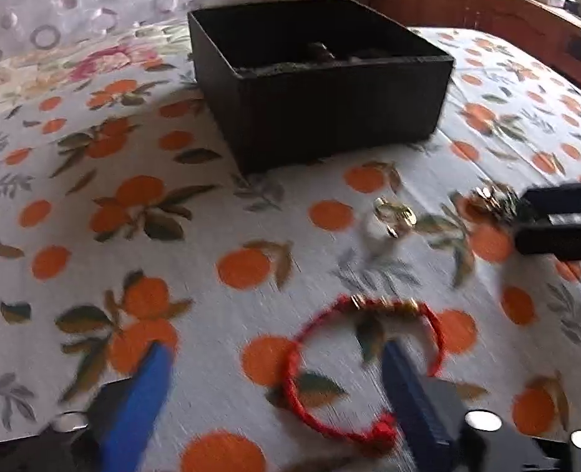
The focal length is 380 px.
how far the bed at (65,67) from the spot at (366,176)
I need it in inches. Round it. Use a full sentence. distance from the bed at (65,67) to the spot at (366,176) is roughly 45 inches
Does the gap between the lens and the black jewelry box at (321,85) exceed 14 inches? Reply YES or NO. NO
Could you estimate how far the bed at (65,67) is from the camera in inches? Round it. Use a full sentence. From the look of it, the bed at (65,67) is 37 inches from the camera.
